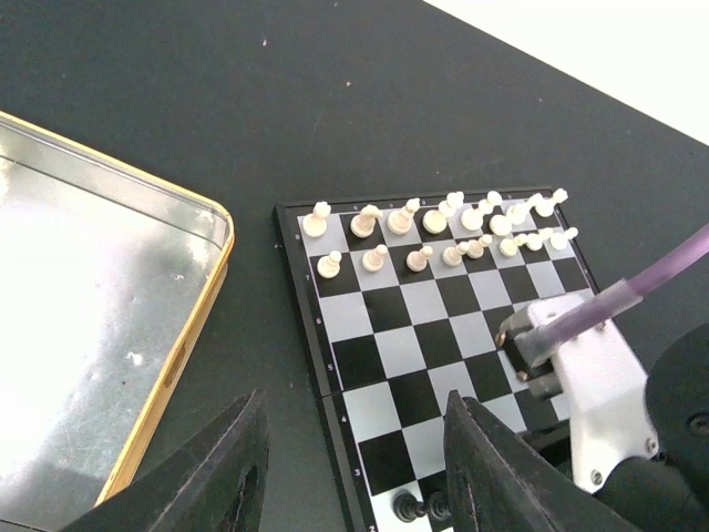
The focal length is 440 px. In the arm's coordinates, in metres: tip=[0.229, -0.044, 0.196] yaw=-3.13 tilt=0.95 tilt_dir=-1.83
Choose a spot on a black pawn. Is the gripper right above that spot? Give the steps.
Black pawn: at (407, 509)
Going straight down, the gripper lands at: (249, 458)
Offset right in the image ≈ 0.093 m
Offset up in the image ≈ -0.026 m
Image right, in the arm's axes = (cos(yaw), sin(yaw)) = (cos(-3.13), sin(-3.13)) = (-1.000, -0.012)
Image up, in the arm's axes = (-sin(yaw), cos(yaw)) = (0.012, -1.000)
Move = offset right × image right + offset up × image up = 0.093 × (-1.000, -0.012) + (-0.026) × (0.012, -1.000) = (-0.093, 0.025) m
New position = tip + move = (0.229, -0.044) + (-0.093, 0.025) = (0.136, -0.019) m
Distance to move = √((-0.093)² + 0.025²) = 0.096 m
Lined up (within 0.02 m)? 0.096 ≥ 0.02, so no
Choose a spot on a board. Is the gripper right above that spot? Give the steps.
Board: at (397, 337)
Going straight down, the gripper lands at: (249, 458)
Offset right in the image ≈ 0.091 m
Offset up in the image ≈ 0.080 m
Image right, in the arm's axes = (cos(yaw), sin(yaw)) = (cos(-3.13), sin(-3.13)) = (-1.000, -0.012)
Image up, in the arm's axes = (-sin(yaw), cos(yaw)) = (0.012, -1.000)
Move = offset right × image right + offset up × image up = 0.091 × (-1.000, -0.012) + 0.080 × (0.012, -1.000) = (-0.090, -0.081) m
New position = tip + move = (0.229, -0.044) + (-0.090, -0.081) = (0.139, -0.125) m
Distance to move = √((-0.090)² + (-0.081)²) = 0.121 m
Lined up (within 0.02 m)? 0.121 ≥ 0.02, so no
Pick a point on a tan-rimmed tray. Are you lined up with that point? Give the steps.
Tan-rimmed tray: at (114, 254)
Going straight down, the gripper lands at: (249, 458)
Offset right in the image ≈ -0.100 m
Offset up in the image ≈ 0.117 m
Image right, in the arm's axes = (cos(yaw), sin(yaw)) = (cos(-3.13), sin(-3.13)) = (-1.000, -0.012)
Image up, in the arm's axes = (-sin(yaw), cos(yaw)) = (0.012, -1.000)
Move = offset right × image right + offset up × image up = -0.100 × (-1.000, -0.012) + 0.117 × (0.012, -1.000) = (0.101, -0.116) m
New position = tip + move = (0.229, -0.044) + (0.101, -0.116) = (0.330, -0.160) m
Distance to move = √(0.101² + (-0.116)²) = 0.154 m
Lined up (within 0.02 m)? 0.154 ≥ 0.02, so no
